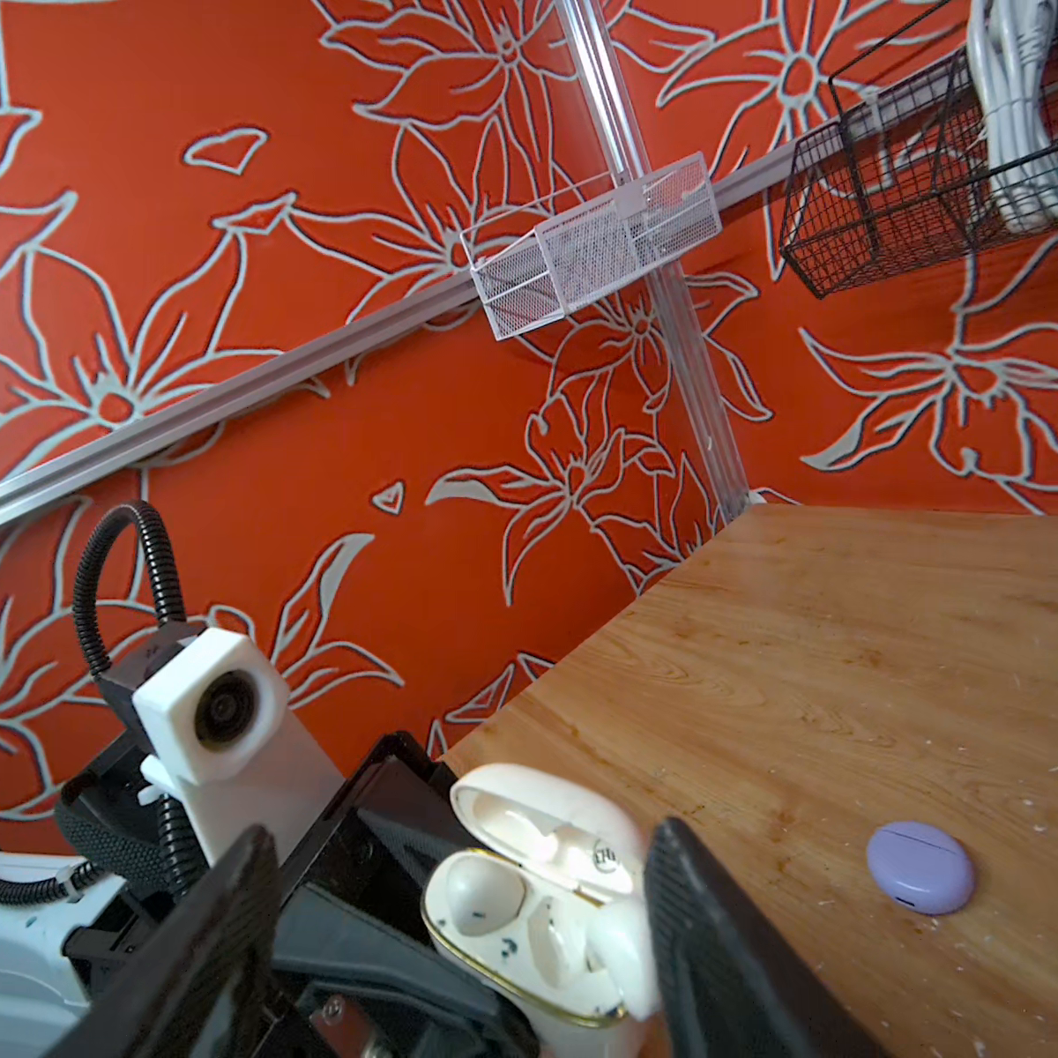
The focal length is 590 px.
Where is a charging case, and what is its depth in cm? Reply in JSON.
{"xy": [551, 828], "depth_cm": 14.0}
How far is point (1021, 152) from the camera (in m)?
0.40
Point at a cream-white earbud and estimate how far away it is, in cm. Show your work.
Position in the image: (487, 887)
Edges: (448, 895), (525, 895)
Size in the image = 525 − 448 = 77 px
Physical size ≈ 1.8 cm
Distance = focal length × physical size / size in the image = 590 × 1.8 / 77 = 13.8 cm
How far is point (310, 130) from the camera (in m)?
0.63
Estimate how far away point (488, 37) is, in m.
0.72
